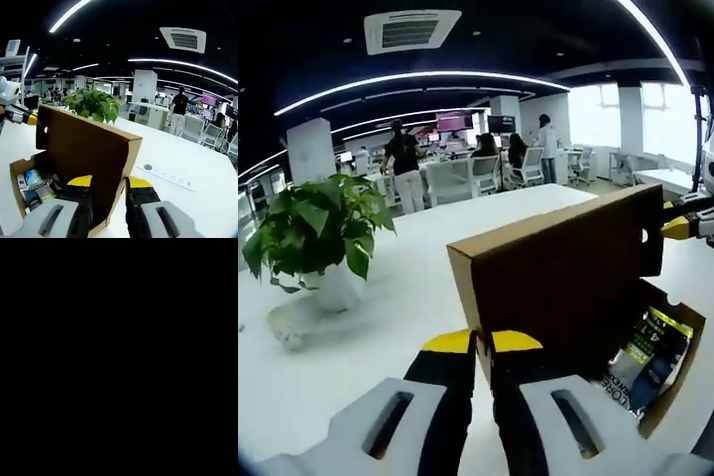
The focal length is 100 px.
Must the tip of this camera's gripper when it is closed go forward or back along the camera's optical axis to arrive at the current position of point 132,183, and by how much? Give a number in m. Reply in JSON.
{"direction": "back", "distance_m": 0.036}

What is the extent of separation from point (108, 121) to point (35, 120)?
1.557ft

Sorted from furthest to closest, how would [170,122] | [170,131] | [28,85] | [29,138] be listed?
[28,85] > [170,122] > [170,131] > [29,138]

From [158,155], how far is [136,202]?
532 millimetres

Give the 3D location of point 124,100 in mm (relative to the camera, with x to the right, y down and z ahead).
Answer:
(314, -993, 5550)

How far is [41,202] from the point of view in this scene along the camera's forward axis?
120 millimetres

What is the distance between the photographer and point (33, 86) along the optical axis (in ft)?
14.435

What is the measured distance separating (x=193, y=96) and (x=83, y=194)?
7.178 m

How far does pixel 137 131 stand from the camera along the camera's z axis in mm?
860

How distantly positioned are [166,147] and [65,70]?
6.292m

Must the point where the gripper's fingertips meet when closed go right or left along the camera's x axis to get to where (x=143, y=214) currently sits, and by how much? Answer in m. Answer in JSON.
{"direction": "right", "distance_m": 0.019}

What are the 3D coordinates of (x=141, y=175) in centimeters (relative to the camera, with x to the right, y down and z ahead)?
(9.4, 21.9, 36.5)

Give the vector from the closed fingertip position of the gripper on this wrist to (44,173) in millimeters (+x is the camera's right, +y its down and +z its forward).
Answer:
(-234, 107, 113)

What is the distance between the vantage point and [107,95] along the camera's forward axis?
643mm

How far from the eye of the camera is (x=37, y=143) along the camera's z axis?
10.03 inches

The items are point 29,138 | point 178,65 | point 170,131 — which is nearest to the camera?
point 29,138

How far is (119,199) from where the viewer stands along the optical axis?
9.65 inches

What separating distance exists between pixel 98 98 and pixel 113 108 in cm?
11.6

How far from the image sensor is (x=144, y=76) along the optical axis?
530.1 cm

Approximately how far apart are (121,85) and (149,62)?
6.817 ft

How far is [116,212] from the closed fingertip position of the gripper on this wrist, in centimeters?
20.1

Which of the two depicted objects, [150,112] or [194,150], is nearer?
[194,150]

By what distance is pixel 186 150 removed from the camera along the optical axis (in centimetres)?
60.0

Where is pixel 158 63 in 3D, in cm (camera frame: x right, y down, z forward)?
(188.9, -262.4, 417.5)

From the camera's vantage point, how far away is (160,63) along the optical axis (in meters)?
4.169

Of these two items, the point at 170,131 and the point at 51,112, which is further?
the point at 170,131

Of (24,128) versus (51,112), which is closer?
(51,112)
